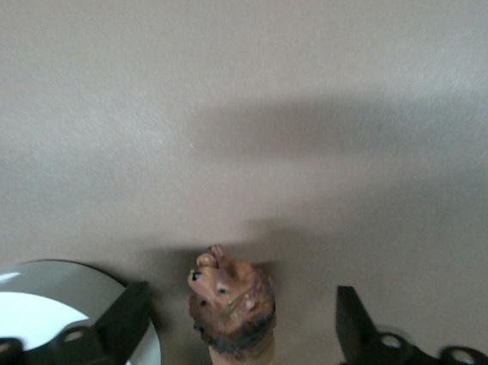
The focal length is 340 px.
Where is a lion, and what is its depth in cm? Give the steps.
Position in the image: (231, 307)
Edges: (190, 315), (275, 313)
Apparent size = √((275 − 190)² + (315 − 313)²) = 85 px
True size ≈ 3.2 cm
Distance from the camera = focal length × true size / apparent size = 340 × 3.2 / 85 = 12.8 cm
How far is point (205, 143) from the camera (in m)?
0.179
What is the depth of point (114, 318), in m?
0.121
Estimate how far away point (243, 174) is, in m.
0.182
